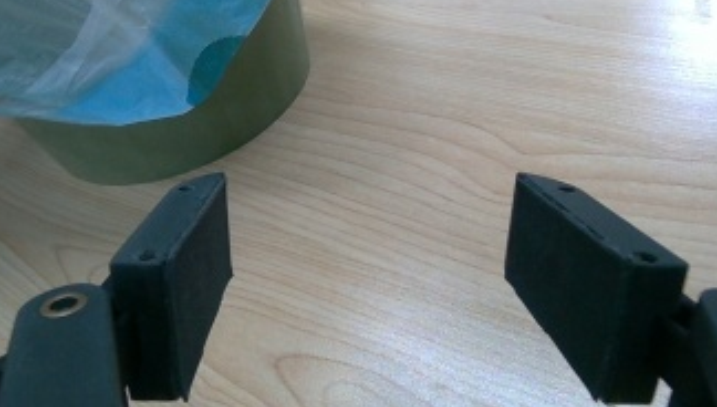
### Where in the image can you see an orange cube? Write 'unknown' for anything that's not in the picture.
unknown

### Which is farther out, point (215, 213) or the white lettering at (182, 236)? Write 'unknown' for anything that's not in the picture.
unknown

